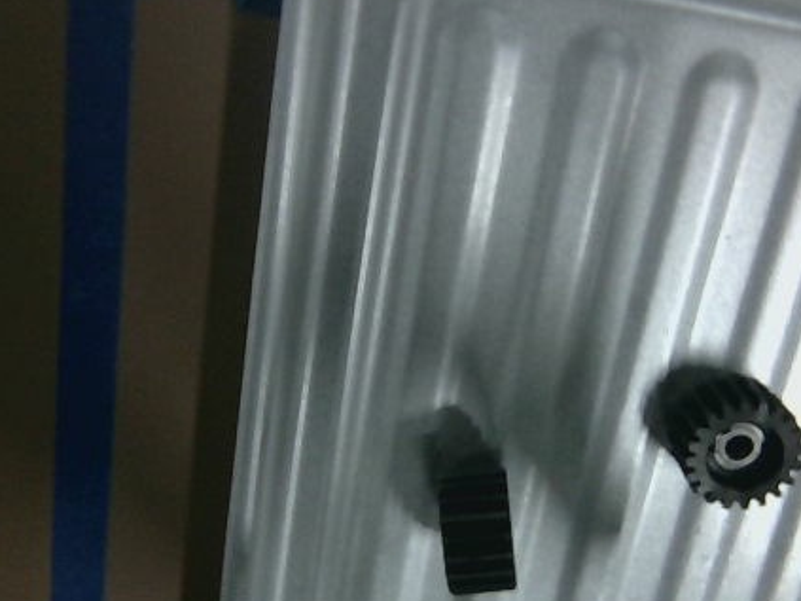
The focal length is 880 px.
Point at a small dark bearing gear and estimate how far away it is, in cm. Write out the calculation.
Pixel: (733, 438)
Endpoints: (682, 369), (772, 493)
Size in pixels = √((772 - 682)² + (493 - 369)²) = 153 px
Real size ≈ 2.6 cm
Depth = focal length × real size / size in pixels = 880 × 2.6 / 153 = 15.0 cm
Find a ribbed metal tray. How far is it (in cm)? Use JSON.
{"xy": [597, 145], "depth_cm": 14.5}
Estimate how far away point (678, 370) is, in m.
0.16
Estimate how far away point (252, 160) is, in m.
0.14
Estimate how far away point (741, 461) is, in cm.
15.5
